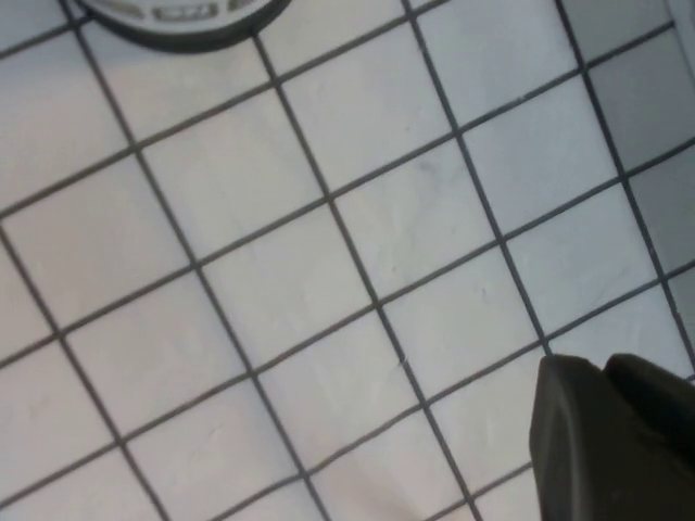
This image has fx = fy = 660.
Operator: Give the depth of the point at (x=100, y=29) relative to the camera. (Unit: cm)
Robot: Roughly 19.8 centimetres.
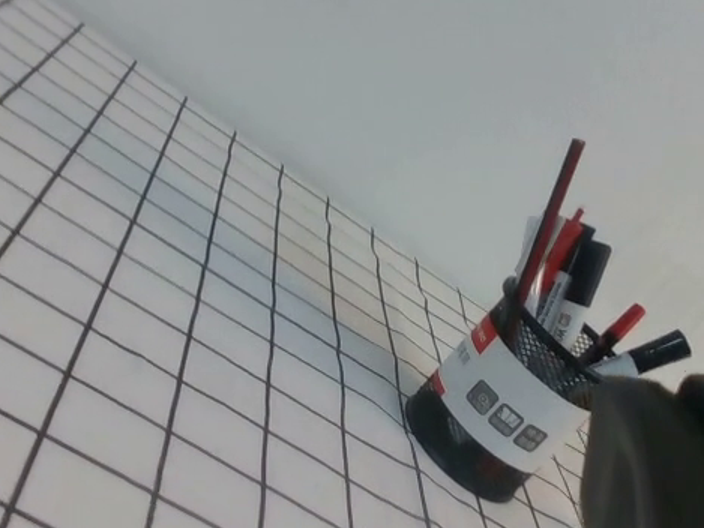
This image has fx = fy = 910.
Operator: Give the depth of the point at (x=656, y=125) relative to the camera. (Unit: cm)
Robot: Roughly 78.1 centimetres.
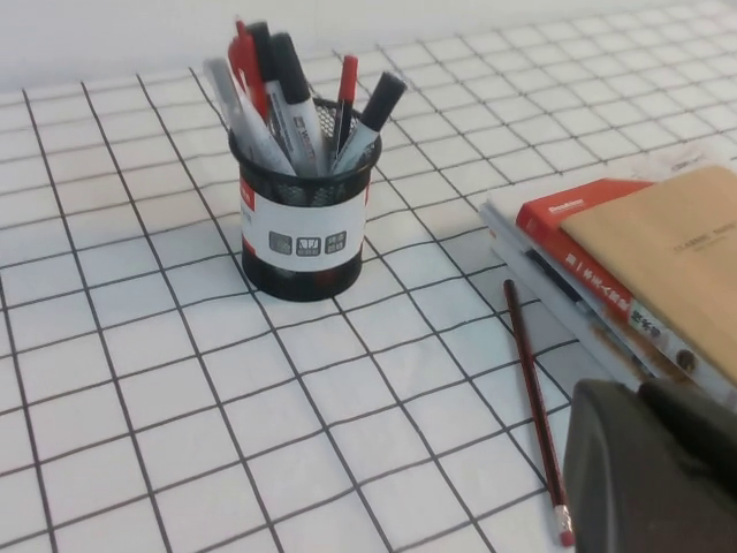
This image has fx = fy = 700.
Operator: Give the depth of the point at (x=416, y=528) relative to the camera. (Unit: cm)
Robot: Roughly 35.2 centimetres.
